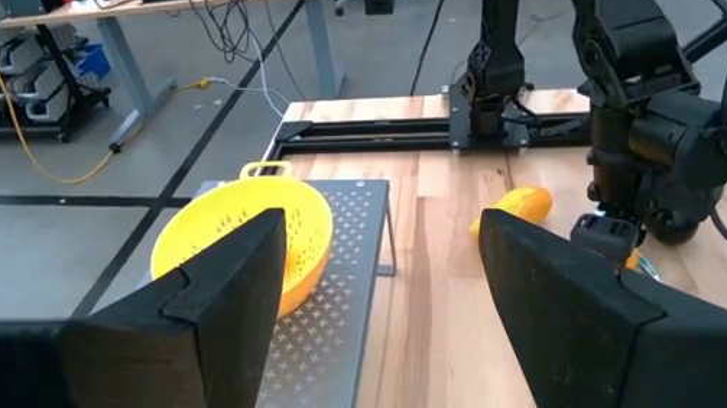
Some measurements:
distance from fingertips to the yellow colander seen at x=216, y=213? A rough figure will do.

0.36 meters.

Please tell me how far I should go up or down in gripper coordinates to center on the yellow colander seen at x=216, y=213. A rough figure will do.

Down 0.15 meters.

